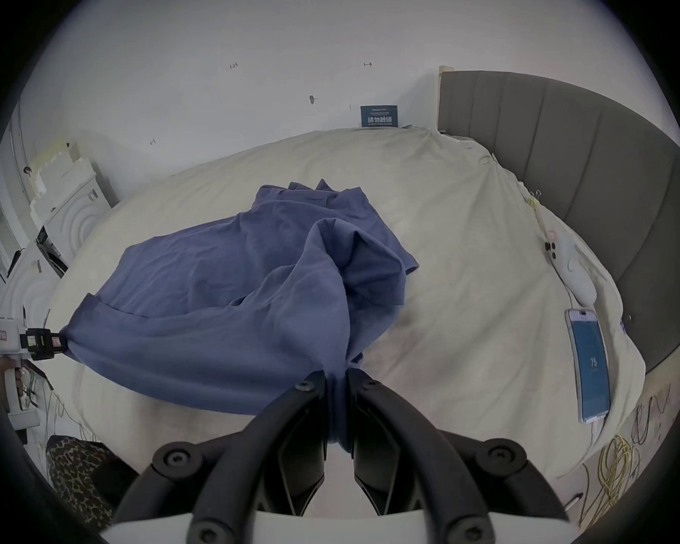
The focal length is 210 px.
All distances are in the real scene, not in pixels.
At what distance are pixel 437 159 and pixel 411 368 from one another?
51.3 cm

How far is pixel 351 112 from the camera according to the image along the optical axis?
33.23 inches

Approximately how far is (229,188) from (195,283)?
0.372 m

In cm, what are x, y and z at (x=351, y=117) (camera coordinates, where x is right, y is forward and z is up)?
(5.4, 86.4, 74.7)

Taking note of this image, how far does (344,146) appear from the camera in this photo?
2.021ft

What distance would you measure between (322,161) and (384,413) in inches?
23.03

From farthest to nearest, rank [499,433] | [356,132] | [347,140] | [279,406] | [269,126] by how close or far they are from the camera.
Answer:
[269,126], [356,132], [347,140], [499,433], [279,406]

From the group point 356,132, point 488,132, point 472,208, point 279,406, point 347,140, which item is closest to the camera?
point 279,406

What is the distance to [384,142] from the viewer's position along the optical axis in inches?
23.56

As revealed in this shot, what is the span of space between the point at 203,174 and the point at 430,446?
97.4 centimetres

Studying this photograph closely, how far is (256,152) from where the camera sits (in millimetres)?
759

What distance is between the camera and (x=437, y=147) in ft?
1.755

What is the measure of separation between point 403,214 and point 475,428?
0.981 feet

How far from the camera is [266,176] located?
512 mm

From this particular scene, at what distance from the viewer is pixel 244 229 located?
30.6 cm

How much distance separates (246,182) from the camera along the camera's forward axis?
514 millimetres

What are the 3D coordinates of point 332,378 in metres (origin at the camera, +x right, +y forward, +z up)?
(-0.004, 0.101, -0.055)

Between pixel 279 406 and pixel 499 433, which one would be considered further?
pixel 499 433

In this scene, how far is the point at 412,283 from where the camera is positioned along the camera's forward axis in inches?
9.54

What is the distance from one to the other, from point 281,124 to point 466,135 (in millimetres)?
824

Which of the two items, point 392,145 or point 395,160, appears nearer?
point 395,160

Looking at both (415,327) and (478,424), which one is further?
(415,327)

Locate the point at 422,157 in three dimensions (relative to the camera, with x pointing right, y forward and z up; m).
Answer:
(0.213, 0.479, 0.299)
